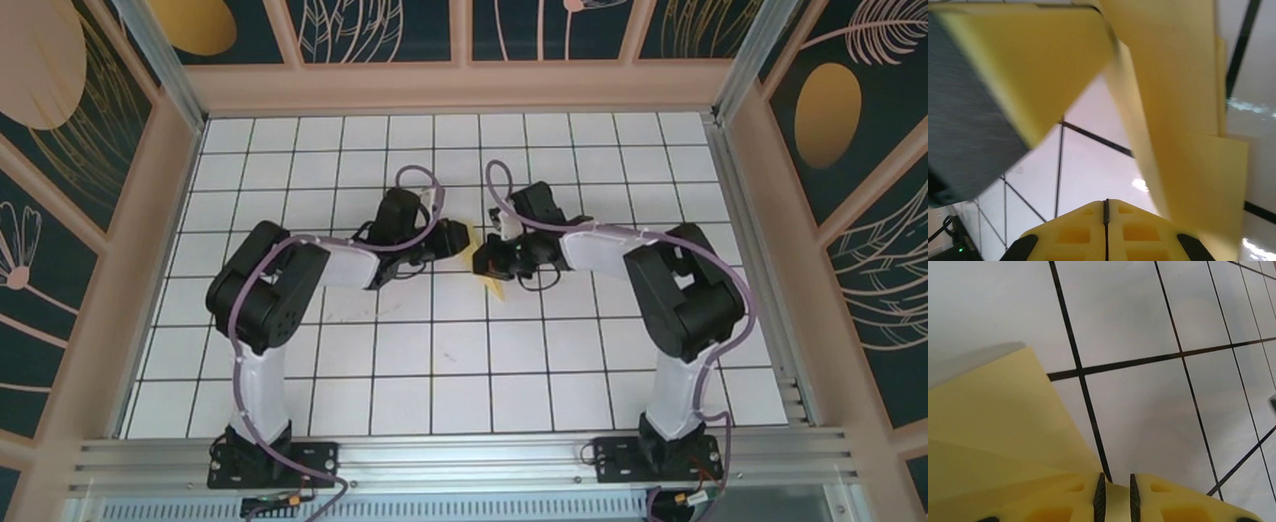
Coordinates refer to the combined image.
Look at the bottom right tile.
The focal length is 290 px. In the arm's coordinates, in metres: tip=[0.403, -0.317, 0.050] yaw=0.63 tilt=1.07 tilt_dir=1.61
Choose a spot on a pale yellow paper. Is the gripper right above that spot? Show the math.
Pale yellow paper: pixel (976, 423)
Spot straight below the gripper: (1050, 486)
Gap right in the picture ≈ -0.034 m
Gap up in the picture ≈ 0.021 m
Picture right, in the arm's axes = (cos(yaw), sin(yaw)) = (cos(0.63), sin(0.63)) = (0.808, 0.589)
Picture up, in the arm's axes = (-sin(yaw), cos(yaw)) = (-0.589, 0.808)
Move = gap right × picture right + gap up × picture up = -0.034 × (0.808, 0.589) + 0.021 × (-0.589, 0.808) = (-0.040, -0.003) m
Target = tip + move = (0.403, -0.317) + (-0.040, -0.003) = (0.363, -0.320) m
Length of the move = √((-0.040)² + (-0.003)²) = 0.040 m
Lined up (within 0.02 m)? 0.040 ≥ 0.02, so no
